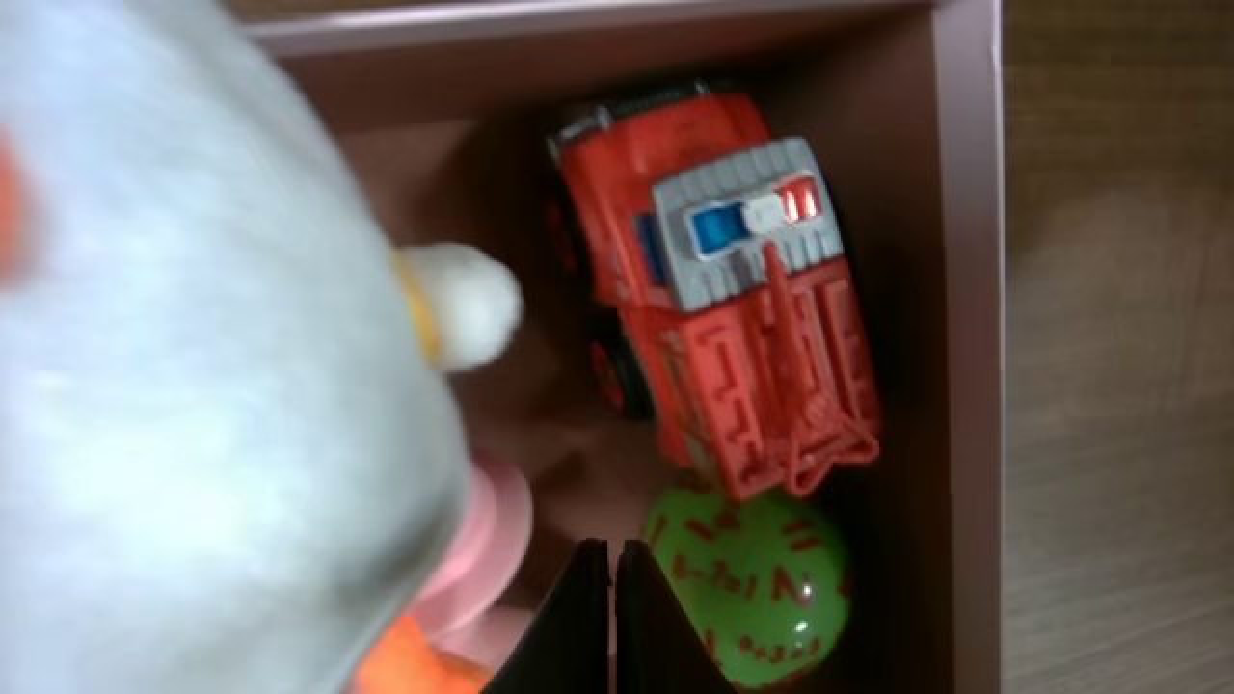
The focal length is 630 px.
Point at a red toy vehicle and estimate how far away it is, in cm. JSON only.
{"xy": [697, 220], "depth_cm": 12.9}
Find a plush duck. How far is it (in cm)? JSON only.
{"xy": [234, 444], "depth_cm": 6.9}
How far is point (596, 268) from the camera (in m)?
0.160
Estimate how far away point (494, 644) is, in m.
0.181
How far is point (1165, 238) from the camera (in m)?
0.265
